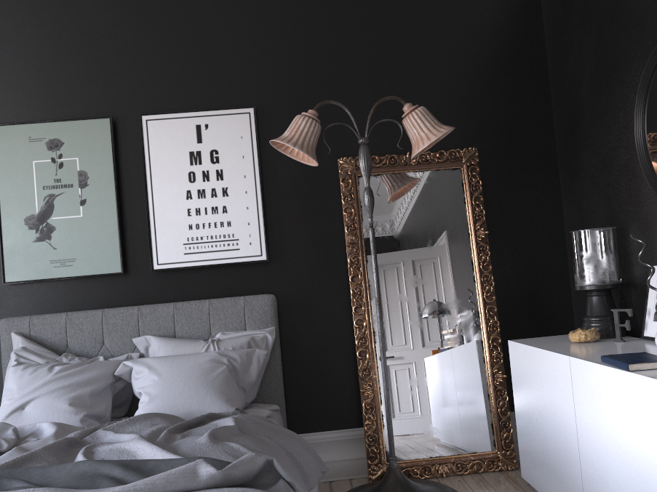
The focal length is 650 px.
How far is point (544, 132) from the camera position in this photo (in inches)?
180

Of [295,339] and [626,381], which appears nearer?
[626,381]

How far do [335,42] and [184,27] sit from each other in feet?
3.46

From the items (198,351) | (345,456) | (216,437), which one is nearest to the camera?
(216,437)

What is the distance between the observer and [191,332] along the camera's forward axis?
422 centimetres

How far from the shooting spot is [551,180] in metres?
4.56

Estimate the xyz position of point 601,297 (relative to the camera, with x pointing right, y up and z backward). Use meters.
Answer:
(1.56, -0.29, -3.64)

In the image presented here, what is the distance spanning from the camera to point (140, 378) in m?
3.75

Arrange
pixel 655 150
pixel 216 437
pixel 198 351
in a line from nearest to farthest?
1. pixel 216 437
2. pixel 655 150
3. pixel 198 351

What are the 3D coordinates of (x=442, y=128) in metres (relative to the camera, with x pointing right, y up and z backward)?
(0.66, 0.69, -3.77)

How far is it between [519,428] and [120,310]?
2633 mm

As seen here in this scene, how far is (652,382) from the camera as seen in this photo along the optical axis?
2291mm

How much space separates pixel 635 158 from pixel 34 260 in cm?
378

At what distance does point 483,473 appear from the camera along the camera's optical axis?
13.7 feet

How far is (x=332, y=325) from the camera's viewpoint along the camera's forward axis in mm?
4439

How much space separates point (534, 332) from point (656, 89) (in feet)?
6.24

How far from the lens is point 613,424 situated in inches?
103

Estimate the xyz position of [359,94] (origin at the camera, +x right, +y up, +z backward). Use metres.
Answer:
(0.22, 1.07, -4.55)

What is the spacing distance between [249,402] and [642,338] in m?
2.29

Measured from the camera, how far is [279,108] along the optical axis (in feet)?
14.8

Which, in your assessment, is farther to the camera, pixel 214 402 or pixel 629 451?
pixel 214 402

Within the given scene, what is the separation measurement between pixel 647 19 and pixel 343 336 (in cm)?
262

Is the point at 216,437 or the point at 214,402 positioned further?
the point at 214,402
